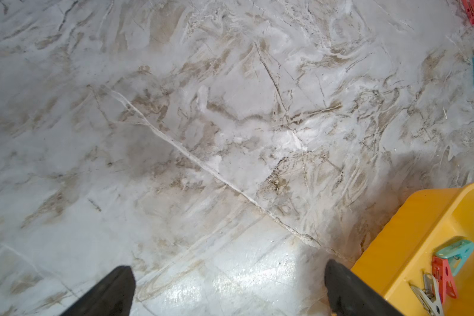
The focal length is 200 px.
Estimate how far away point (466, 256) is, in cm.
27.5
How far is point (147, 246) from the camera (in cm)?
21.3
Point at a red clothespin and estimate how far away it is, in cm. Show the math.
Position in the image: (440, 266)
Edge pixels: (437, 257), (448, 295)
Apparent span = √((448 − 437)² + (295 − 257)²) = 40 px
Physical span ≈ 5.3 cm
Distance = focal length × physical span / apparent span = 200 × 5.3 / 40 = 26.5 cm
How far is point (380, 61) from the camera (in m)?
0.288
